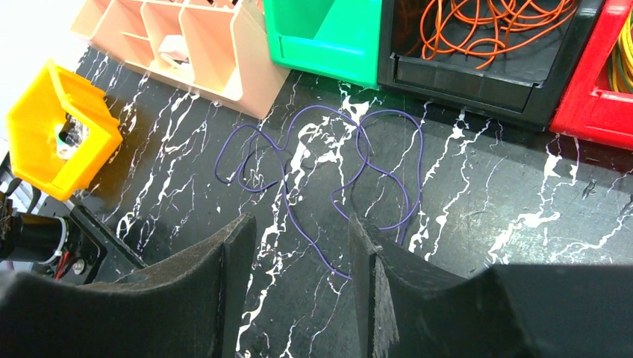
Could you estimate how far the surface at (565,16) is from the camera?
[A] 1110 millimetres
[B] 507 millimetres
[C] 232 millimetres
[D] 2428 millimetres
[C]
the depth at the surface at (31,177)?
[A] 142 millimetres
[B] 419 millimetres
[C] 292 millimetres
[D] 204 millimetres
[B]
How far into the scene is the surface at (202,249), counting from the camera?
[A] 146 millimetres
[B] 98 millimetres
[B]
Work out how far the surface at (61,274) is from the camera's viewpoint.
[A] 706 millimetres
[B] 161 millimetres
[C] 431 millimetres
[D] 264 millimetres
[C]
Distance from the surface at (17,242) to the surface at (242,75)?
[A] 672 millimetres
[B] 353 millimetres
[B]
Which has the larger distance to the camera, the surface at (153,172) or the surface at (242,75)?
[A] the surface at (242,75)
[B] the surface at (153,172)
[B]
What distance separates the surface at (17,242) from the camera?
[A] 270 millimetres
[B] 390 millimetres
[B]
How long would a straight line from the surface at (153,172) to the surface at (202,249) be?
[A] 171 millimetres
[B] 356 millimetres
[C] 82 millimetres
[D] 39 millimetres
[B]
